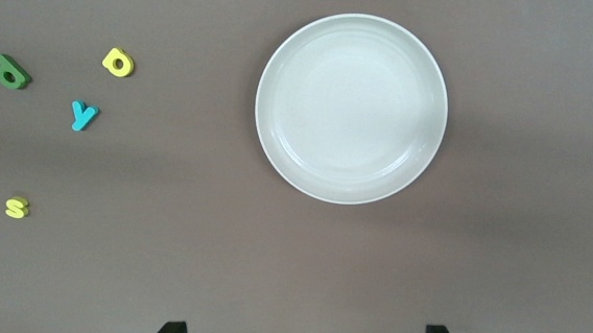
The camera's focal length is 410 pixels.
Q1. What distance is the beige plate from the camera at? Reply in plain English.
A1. Somewhere near 434 mm.

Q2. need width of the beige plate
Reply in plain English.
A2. I'd put it at 197 mm.

